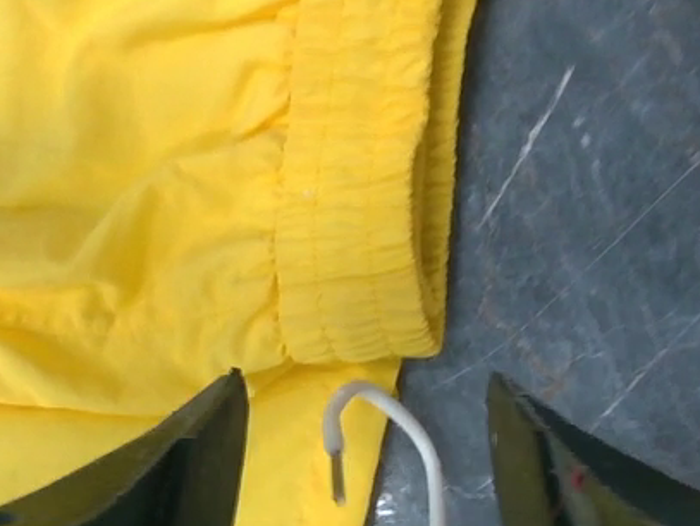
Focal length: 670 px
If I'm looking through this camera, how far away is the spot at (417, 444)? Round it. Answer: about 23 cm
Find the distance between the spot at (461, 444) and the camera. Round it. Answer: about 24 cm
Say the depth of the spot at (475, 184). Round it. Answer: about 25 cm
Depth check: which is nearer the camera, the spot at (135, 487) or the spot at (93, 232)? Answer: the spot at (135, 487)
How distant is the spot at (93, 232) from the spot at (475, 184)? Round it. Answer: about 14 cm
